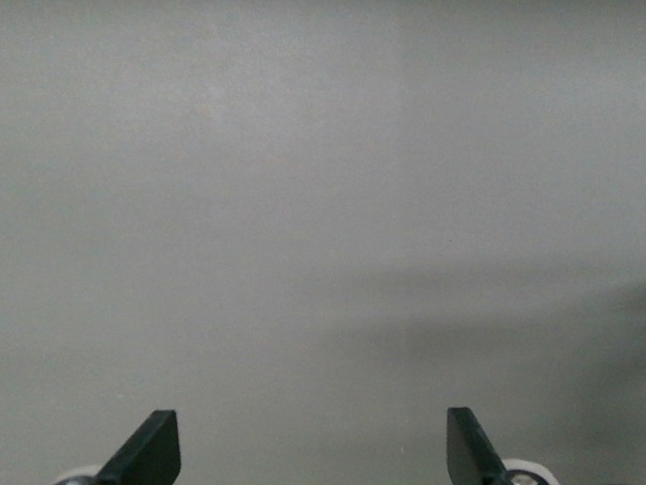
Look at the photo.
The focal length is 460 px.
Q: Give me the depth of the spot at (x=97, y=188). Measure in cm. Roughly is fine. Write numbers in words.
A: fifty-seven centimetres
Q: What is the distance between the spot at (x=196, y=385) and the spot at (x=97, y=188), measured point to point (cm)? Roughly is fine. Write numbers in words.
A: twenty-eight centimetres
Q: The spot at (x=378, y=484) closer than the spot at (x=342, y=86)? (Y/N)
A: N
